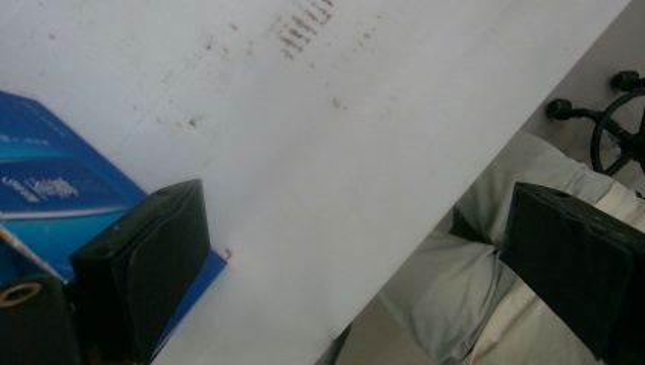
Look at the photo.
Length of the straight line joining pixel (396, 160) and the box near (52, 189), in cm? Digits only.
28.6
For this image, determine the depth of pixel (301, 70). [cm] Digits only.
33.1
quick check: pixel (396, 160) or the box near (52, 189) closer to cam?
box near (52, 189)
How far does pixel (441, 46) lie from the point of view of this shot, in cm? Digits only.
33.8
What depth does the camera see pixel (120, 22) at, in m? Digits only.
0.319
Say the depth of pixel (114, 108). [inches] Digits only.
12.7
